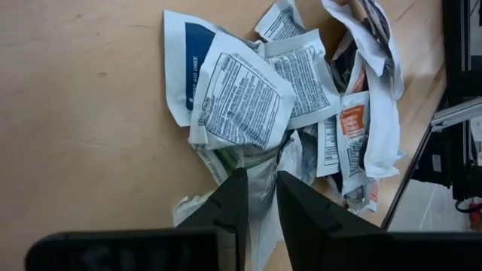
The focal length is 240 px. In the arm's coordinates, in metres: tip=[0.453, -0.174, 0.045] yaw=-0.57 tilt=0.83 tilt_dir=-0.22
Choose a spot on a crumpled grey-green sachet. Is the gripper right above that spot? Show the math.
Crumpled grey-green sachet: at (260, 181)
Where the gripper would land: (263, 179)
Offset right in the picture: about -0.001 m
Offset up in the picture: about -0.001 m
Picture right, in the arm's axes = (cos(yaw), sin(yaw)) = (cos(-0.57), sin(-0.57)) = (0.842, -0.540)
Picture up, in the arm's axes = (-sin(yaw), cos(yaw)) = (0.540, 0.842)
Move = offset right * picture right + offset up * picture up = -0.001 * (0.842, -0.540) + (-0.001) * (0.540, 0.842) = (-0.001, 0.000) m
New position = tip + move = (0.453, -0.174) + (-0.001, 0.000) = (0.452, -0.174) m
Distance to move = sqrt((-0.001)^2 + 0.000^2) = 0.001 m
Lined up (within 0.02 m)? 0.001 < 0.02, so yes
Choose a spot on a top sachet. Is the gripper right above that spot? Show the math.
Top sachet: at (241, 102)
Where the gripper would land: (263, 179)
Offset right in the picture: about -0.011 m
Offset up in the picture: about 0.034 m
Picture right, in the arm's axes = (cos(yaw), sin(yaw)) = (cos(-0.57), sin(-0.57)) = (0.842, -0.540)
Picture up, in the arm's axes = (-sin(yaw), cos(yaw)) = (0.540, 0.842)
Move = offset right * picture right + offset up * picture up = -0.011 * (0.842, -0.540) + 0.034 * (0.540, 0.842) = (0.009, 0.035) m
New position = tip + move = (0.453, -0.174) + (0.009, 0.035) = (0.462, -0.139) m
Distance to move = sqrt(0.009^2 + 0.035^2) = 0.036 m
Lined up (within 0.02 m)? 0.036 >= 0.02, so no
